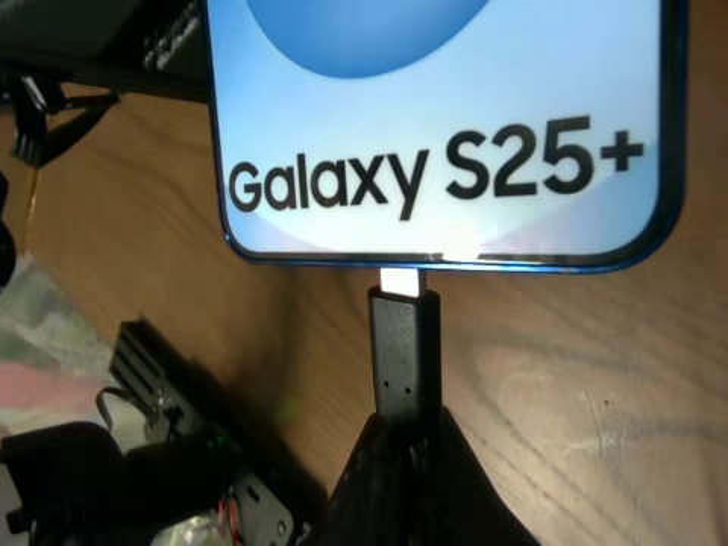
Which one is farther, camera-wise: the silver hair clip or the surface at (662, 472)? No silver hair clip in view, so I can't say.
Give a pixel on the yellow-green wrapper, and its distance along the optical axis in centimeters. I don't see a yellow-green wrapper.
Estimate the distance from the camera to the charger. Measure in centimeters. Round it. It's roughly 8 cm from the lens.
